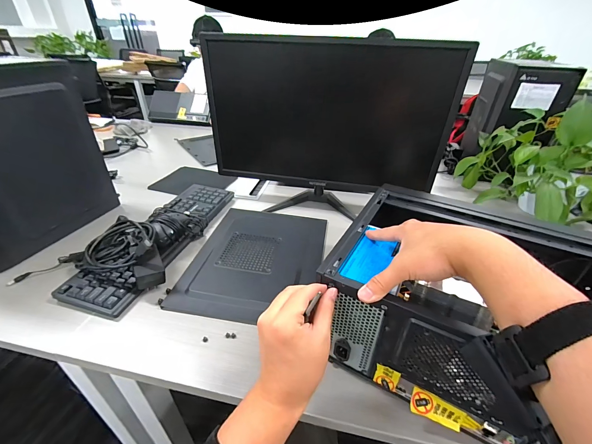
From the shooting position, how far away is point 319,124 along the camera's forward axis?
779 mm

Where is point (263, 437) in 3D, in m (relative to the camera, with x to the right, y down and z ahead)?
(-0.030, 0.195, 0.255)

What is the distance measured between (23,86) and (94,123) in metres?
0.901

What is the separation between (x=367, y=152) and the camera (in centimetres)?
77.1

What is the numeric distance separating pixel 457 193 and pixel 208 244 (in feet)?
2.517

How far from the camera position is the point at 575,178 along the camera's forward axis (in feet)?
2.033

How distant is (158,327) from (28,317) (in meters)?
0.228

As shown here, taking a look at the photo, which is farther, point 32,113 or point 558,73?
point 558,73

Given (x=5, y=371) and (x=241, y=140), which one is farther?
(x=5, y=371)

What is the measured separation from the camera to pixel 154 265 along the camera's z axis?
0.505 meters

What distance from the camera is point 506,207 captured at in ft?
2.745

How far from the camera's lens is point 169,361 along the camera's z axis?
0.422m

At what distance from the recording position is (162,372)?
41.2 cm

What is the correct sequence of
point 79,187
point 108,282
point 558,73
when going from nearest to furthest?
point 108,282
point 79,187
point 558,73

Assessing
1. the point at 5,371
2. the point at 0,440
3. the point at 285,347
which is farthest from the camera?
the point at 5,371

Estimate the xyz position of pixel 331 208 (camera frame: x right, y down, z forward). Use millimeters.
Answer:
(99, -39, 792)

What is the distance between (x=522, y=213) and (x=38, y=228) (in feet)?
4.023

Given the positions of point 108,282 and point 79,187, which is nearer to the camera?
point 108,282

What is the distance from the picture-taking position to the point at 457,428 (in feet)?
1.103

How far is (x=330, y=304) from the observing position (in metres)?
0.319

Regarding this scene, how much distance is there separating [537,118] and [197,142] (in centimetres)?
116.4

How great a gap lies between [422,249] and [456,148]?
997 millimetres

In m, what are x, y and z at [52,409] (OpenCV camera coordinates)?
(-0.866, 0.668, 1.001)
